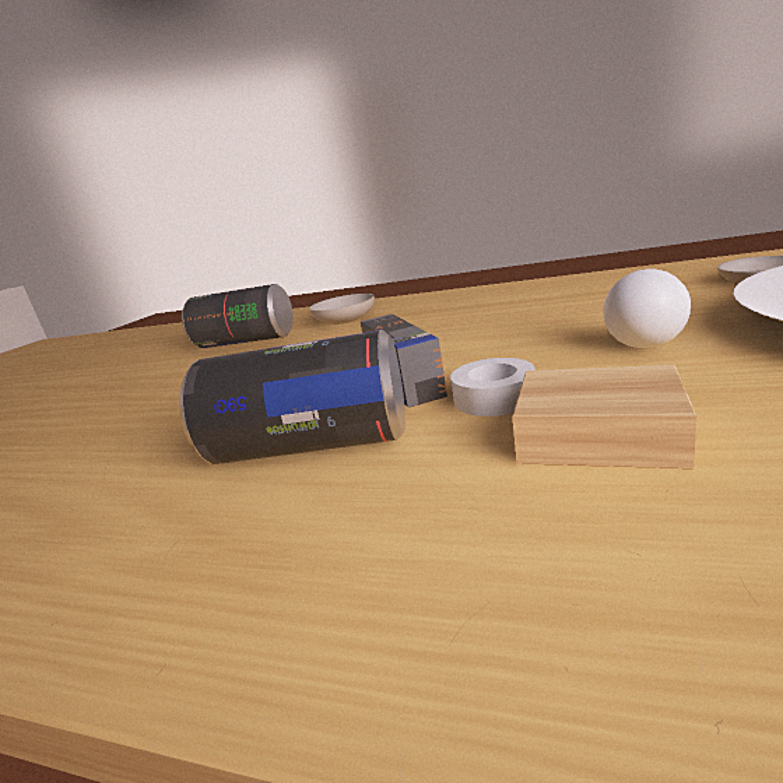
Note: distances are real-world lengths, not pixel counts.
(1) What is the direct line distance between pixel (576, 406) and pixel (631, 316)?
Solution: 14.1cm
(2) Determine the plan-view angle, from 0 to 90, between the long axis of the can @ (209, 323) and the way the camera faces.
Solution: 77 deg
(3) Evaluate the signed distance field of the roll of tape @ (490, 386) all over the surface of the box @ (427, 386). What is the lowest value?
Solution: 0.7cm
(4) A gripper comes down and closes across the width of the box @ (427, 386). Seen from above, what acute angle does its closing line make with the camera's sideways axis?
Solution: 13 deg
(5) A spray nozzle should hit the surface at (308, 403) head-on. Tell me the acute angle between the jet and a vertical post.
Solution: 76 deg
